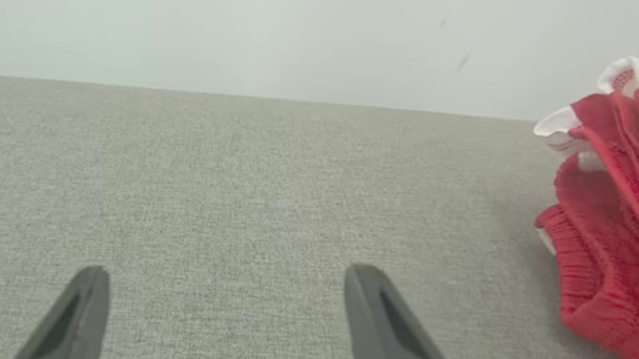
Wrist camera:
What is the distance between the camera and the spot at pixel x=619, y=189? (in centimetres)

26.2 centimetres

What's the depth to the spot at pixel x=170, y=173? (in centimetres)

31.4 centimetres

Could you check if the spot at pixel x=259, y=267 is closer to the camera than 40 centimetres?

yes

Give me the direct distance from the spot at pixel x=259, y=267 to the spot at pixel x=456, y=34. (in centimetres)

47.4 centimetres

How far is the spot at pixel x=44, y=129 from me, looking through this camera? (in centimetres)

34.5 centimetres

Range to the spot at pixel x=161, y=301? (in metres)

0.226 metres

